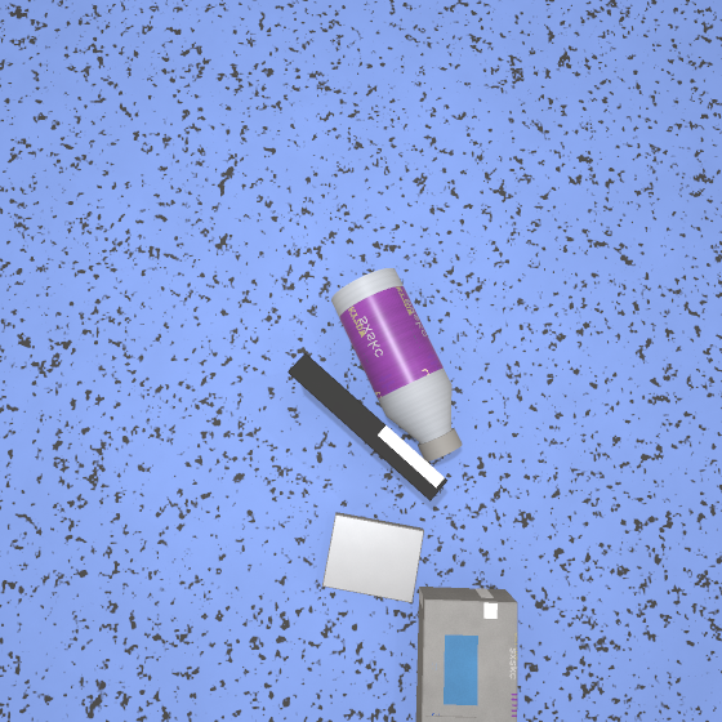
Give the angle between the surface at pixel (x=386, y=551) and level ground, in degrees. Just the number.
0
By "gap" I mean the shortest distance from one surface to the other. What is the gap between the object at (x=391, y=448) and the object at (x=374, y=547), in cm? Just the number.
3.0
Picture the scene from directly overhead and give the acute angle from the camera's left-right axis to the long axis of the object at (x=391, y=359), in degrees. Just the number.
65
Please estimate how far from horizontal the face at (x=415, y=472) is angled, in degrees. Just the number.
0
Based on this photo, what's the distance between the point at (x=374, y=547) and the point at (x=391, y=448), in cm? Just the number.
10.2
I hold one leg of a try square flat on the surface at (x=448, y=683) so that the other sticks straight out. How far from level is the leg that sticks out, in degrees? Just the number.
90
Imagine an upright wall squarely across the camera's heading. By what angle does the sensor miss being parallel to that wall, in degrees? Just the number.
83
